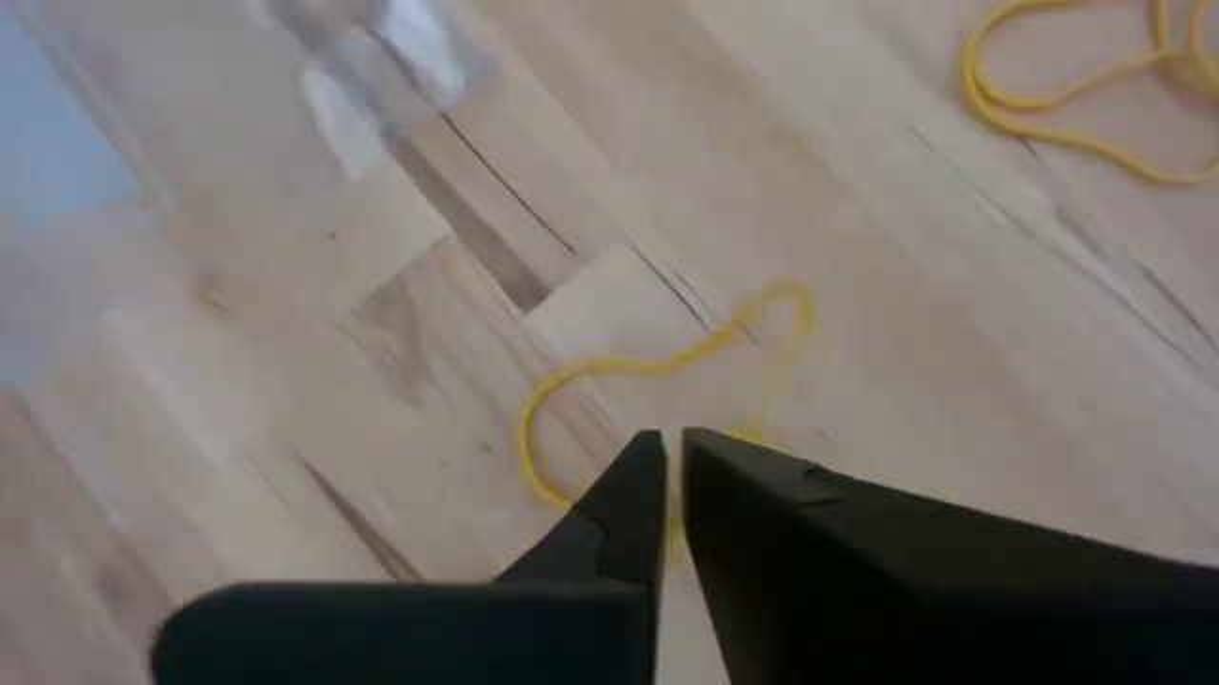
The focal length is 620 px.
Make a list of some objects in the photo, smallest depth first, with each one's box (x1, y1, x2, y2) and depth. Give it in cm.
1. yellow string: [962, 0, 1219, 186]; 16.4 cm
2. clear plastic bag: [0, 0, 490, 386]; 17.1 cm

